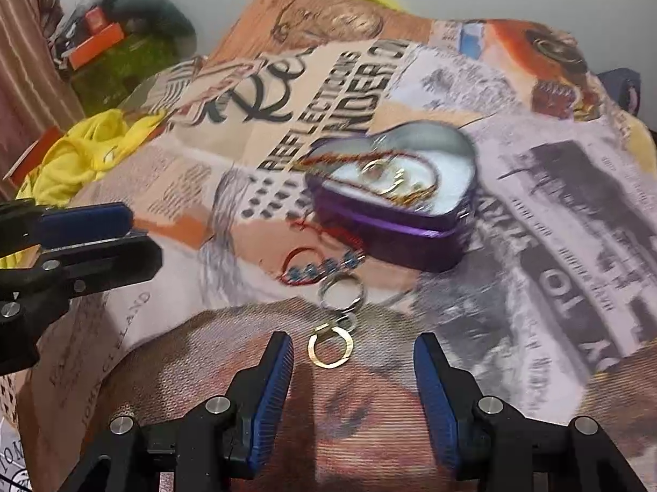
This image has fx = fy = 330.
Query: How much jaw opening does the purple heart-shaped tin at pixel (393, 223) require? A rough figure will do.
Result: ~9 centimetres
Query: How far is the newspaper-print bedspread at pixel (602, 239) located from the yellow cloth at pixel (86, 148)? A rough figure will do.
Result: ~73 centimetres
Query: Which of these is closer to the viewer: the yellow cloth at pixel (86, 148) or the purple heart-shaped tin at pixel (393, 223)?
Result: The purple heart-shaped tin
Query: How far into the scene is the newspaper-print bedspread at pixel (602, 239), counting from the camera? A rough figure will do.
Result: ~15 centimetres
